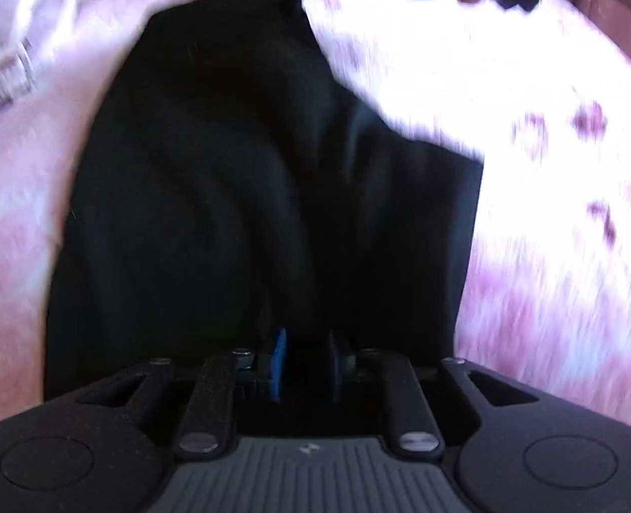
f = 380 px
[INFO] the surface at (556, 188)–the surface at (141, 408) distance: 0.255 meters.
[INFO] depth reading for the surface at (535, 400): 0.073 meters.
[INFO] the surface at (556, 188) camera range: 0.209 meters.
[INFO] the surface at (406, 427) depth from viewpoint: 0.067 meters.
[INFO] d_depth(the surface at (470, 99), the surface at (286, 473)): 0.202 meters.
